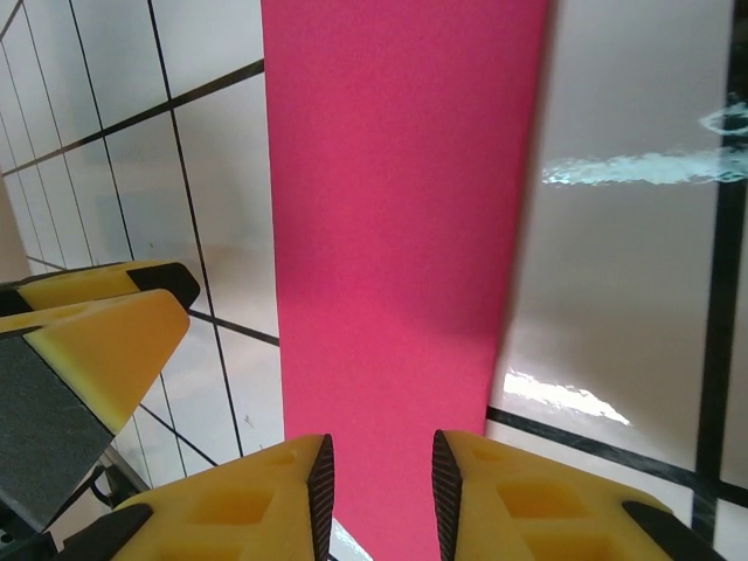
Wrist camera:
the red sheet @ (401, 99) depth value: 114 mm
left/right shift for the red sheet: 5 mm right
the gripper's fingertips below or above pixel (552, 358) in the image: below
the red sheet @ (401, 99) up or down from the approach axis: up
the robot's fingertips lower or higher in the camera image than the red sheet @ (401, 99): lower
